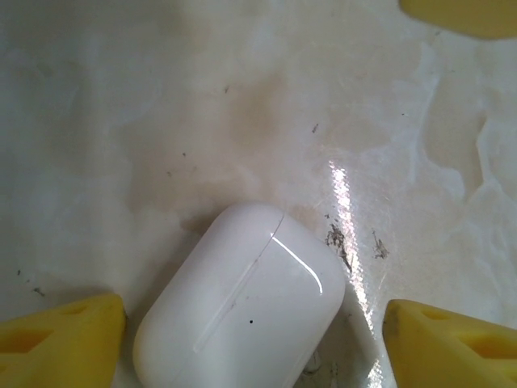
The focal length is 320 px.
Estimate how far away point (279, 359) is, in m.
0.082
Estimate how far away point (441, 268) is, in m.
0.114
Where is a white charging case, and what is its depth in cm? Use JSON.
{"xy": [250, 303], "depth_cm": 8.1}
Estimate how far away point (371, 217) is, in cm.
11.2
